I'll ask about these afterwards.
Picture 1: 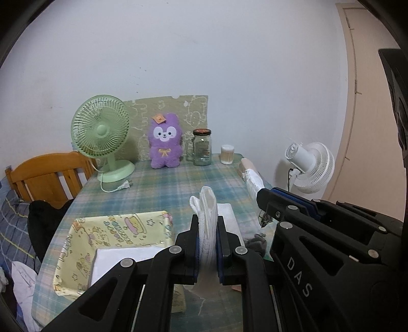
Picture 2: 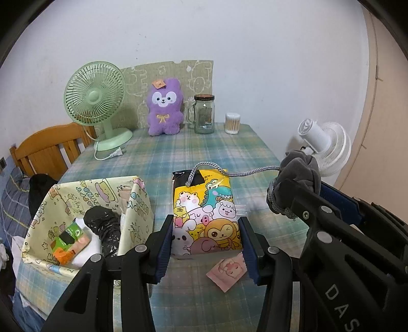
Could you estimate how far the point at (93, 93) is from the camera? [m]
~0.323 metres
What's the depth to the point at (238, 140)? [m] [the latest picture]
~0.533 metres
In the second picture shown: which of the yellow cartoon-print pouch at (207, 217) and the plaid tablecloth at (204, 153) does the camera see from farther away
the plaid tablecloth
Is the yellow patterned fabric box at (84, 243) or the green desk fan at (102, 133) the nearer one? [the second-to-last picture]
the yellow patterned fabric box
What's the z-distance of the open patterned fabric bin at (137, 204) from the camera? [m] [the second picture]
~0.189 metres
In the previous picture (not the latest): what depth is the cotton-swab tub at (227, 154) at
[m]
~0.636 metres
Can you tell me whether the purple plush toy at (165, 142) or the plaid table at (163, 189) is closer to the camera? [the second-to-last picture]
the plaid table
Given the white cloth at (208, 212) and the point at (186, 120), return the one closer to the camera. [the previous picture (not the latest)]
the white cloth at (208, 212)
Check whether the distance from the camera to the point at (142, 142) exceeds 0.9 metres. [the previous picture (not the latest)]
no
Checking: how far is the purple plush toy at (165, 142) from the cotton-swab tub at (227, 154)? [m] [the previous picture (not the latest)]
~0.254 metres
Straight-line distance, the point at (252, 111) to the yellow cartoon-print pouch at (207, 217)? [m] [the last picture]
~0.662 metres
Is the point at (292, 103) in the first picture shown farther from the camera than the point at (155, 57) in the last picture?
yes
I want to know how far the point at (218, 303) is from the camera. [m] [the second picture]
~0.161 metres
